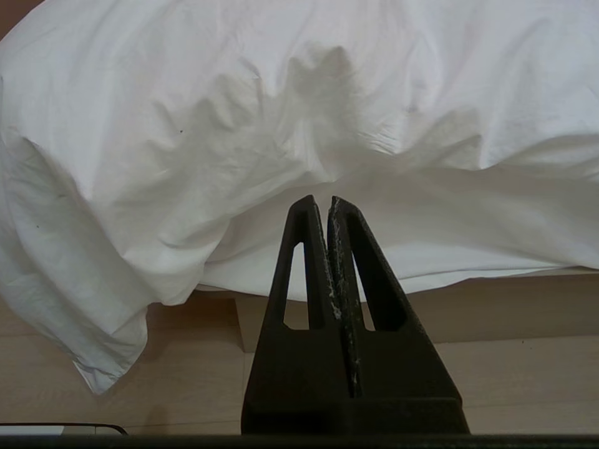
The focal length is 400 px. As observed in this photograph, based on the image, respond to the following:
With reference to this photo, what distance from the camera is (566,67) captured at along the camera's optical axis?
0.339 m

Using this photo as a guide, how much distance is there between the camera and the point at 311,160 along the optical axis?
369mm

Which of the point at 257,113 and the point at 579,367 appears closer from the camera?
the point at 257,113

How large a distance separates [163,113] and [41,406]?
67.8cm

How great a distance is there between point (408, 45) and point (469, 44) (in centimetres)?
5.2

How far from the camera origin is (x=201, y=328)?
0.816 metres

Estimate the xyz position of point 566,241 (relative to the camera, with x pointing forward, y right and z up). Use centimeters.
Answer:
(50.7, 33.6, -2.2)

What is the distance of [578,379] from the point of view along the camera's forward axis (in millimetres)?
796

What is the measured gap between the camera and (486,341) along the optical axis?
845 mm

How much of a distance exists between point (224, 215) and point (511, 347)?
0.741m

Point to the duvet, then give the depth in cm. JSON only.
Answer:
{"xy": [296, 111], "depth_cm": 33.4}

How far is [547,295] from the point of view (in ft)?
2.359

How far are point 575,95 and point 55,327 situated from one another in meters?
0.626

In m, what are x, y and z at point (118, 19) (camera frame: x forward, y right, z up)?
(0.383, -0.173, 0.196)

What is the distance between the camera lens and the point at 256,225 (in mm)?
483

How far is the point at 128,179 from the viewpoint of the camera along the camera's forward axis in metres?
0.333

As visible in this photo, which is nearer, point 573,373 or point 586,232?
point 586,232

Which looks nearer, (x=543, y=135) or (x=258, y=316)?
(x=543, y=135)
